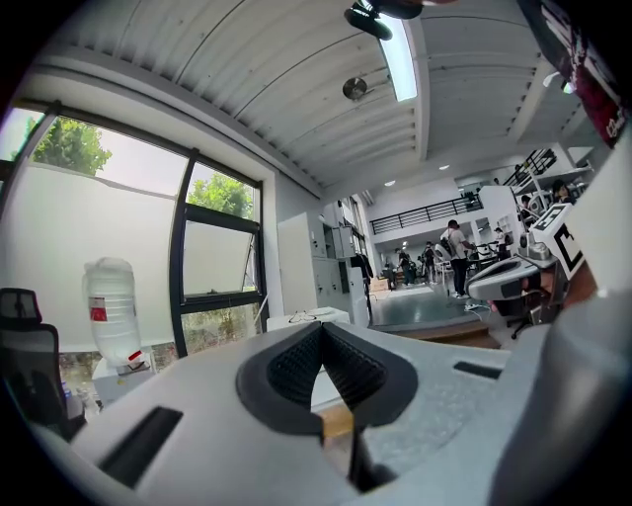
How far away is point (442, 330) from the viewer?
4.970 ft

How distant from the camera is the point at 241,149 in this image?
1.35 meters

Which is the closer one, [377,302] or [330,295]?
[330,295]

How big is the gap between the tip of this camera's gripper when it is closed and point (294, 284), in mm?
1364

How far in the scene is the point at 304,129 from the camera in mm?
1504

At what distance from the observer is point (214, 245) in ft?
4.46

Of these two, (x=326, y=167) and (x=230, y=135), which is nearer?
(x=230, y=135)

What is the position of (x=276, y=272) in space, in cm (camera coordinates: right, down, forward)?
(-44.6, 25.2, 155.9)

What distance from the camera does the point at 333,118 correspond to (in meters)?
1.37

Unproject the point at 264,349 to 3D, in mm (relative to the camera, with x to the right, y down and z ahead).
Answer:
(-27, 50, 63)

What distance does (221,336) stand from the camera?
1204mm

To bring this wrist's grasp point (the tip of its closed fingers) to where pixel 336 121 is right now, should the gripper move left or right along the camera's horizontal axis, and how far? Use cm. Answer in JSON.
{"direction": "right", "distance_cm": 19.8}

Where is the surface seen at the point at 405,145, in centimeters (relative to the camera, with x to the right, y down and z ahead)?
(130.6, -155.5, 178.9)

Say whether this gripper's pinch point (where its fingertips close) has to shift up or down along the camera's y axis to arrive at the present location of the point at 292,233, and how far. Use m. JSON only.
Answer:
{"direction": "up", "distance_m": 0.209}

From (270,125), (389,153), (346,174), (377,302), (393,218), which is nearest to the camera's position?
(270,125)

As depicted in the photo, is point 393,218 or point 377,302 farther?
point 393,218

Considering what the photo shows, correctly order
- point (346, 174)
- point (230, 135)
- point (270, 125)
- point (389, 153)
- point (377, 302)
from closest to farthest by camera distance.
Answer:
1. point (230, 135)
2. point (270, 125)
3. point (389, 153)
4. point (346, 174)
5. point (377, 302)

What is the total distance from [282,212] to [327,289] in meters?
1.05

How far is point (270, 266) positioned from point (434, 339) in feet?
7.28

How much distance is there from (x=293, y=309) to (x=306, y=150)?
2.02m

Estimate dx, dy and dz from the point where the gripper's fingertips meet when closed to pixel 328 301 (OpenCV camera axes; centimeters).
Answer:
(9.1, 48.0, 133.6)

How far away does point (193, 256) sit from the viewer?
1.17 metres

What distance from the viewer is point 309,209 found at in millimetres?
2427

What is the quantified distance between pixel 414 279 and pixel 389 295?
1876 millimetres

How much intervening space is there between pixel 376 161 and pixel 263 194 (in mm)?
1897

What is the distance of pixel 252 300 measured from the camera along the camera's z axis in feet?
4.79

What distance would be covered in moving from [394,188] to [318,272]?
6.84m
